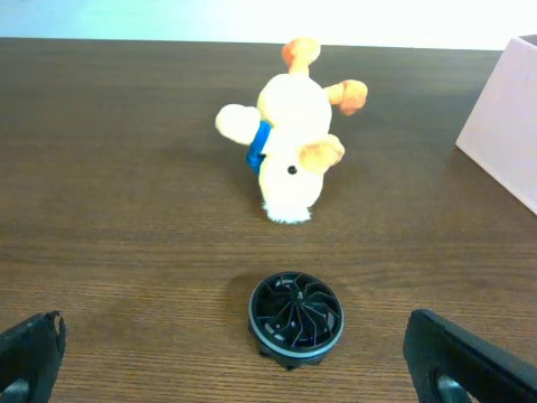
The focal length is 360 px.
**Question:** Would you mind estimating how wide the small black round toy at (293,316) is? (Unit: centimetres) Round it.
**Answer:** ~5 cm

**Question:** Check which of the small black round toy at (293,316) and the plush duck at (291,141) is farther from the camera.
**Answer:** the plush duck

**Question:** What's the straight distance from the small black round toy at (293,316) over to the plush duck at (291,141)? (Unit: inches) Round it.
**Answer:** ~5 in

